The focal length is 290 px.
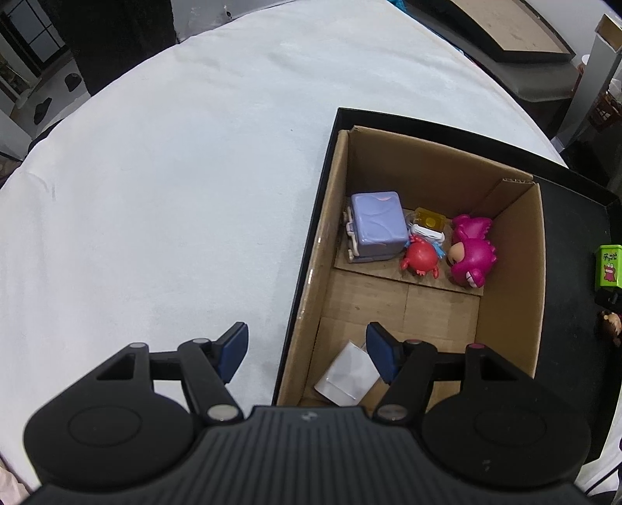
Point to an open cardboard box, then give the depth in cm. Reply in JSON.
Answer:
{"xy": [509, 280], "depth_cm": 17.9}

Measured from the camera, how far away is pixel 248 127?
30.6 centimetres

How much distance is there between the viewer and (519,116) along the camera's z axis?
10.92 inches

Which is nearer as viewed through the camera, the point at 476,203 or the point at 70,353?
the point at 476,203

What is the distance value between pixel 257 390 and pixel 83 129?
1.640 ft

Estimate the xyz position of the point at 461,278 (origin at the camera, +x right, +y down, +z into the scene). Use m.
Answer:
(0.121, 0.015, 0.206)

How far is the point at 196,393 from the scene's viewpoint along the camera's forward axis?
0.067 m

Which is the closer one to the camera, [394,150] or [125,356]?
[125,356]

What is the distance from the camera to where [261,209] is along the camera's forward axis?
273mm

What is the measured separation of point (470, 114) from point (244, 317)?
0.350 meters

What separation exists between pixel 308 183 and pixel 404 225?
0.376 feet

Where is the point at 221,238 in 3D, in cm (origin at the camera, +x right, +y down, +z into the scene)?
(-8.2, -2.0, 26.7)

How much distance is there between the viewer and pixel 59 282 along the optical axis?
27.1cm

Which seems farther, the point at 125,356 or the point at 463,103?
the point at 463,103

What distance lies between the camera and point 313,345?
216 millimetres

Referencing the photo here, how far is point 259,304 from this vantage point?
0.808 feet

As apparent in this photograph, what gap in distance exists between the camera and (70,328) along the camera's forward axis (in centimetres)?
25.2

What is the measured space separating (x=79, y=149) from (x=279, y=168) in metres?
0.361

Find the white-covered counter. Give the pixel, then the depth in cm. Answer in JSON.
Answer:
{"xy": [175, 175], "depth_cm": 29.6}
